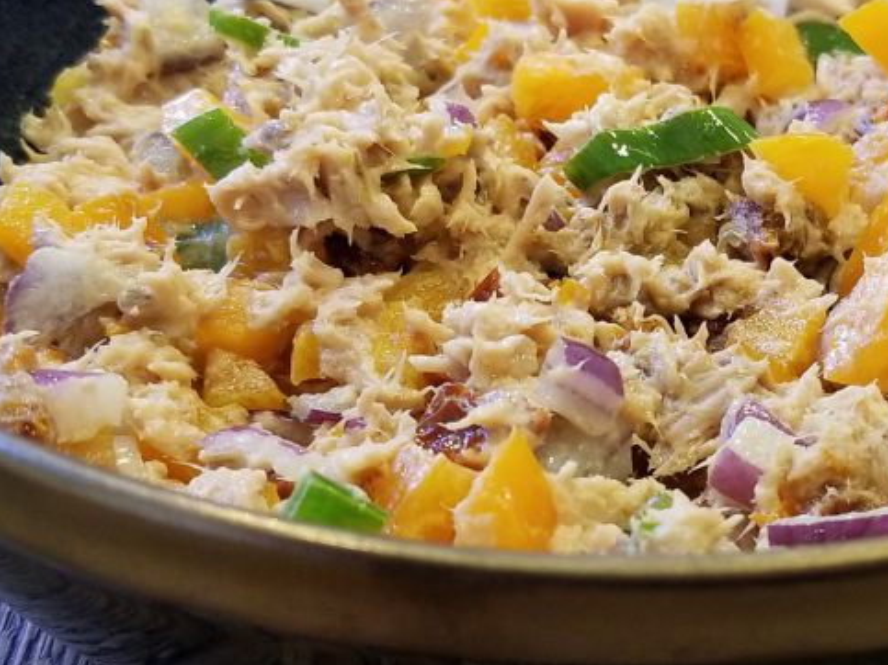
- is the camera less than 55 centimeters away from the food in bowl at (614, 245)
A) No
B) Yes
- B) Yes
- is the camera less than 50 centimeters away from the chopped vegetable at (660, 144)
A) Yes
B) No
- A) Yes
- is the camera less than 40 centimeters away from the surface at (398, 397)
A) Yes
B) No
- A) Yes
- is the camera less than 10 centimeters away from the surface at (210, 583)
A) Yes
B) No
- B) No
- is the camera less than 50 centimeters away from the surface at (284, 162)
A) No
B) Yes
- B) Yes
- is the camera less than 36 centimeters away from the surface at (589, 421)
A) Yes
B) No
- A) Yes
